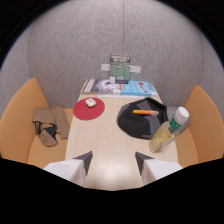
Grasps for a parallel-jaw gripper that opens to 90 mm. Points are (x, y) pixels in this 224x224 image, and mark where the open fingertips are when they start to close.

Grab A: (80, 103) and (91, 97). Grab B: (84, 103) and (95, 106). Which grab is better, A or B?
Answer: B

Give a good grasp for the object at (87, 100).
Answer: [[86, 107], [96, 102]]

